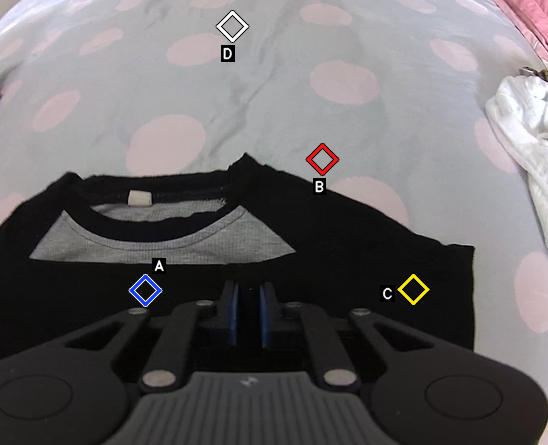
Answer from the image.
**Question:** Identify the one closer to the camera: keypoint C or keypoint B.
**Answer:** Keypoint C is the nearer one.

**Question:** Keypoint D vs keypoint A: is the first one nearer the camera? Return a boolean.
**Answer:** false

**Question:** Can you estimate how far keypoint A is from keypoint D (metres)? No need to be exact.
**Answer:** 0.34 meters

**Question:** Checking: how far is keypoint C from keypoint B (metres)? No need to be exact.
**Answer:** Straight line: 0.12 meters.

